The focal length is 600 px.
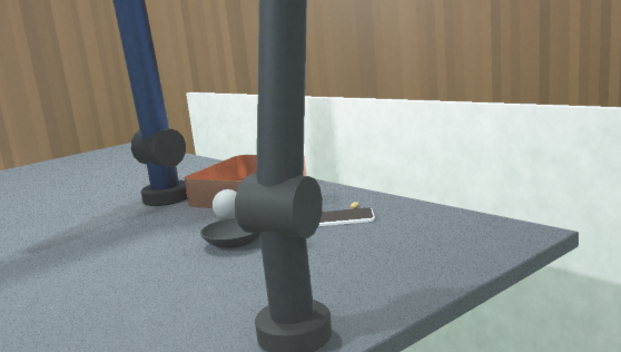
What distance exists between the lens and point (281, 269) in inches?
28.44

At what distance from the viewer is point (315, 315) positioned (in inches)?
29.76

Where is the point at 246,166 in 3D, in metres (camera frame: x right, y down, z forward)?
(-0.175, -0.025, 1.624)

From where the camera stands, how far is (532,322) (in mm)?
1502

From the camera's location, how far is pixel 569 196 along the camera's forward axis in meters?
1.352

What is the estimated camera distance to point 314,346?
73.3 cm

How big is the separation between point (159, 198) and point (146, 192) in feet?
0.140

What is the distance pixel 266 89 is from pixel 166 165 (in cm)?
80.4

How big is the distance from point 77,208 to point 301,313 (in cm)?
97.7

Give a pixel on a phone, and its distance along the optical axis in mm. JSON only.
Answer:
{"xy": [346, 216], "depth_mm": 1214}

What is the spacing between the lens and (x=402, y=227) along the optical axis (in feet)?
3.748

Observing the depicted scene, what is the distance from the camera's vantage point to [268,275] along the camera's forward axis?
2.410 feet

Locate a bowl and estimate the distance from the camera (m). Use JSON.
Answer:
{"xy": [227, 232], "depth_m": 1.189}

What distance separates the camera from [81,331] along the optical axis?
0.849m

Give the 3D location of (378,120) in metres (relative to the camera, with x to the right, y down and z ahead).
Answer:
(0.197, -0.159, 1.747)

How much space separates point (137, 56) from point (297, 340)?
0.909m
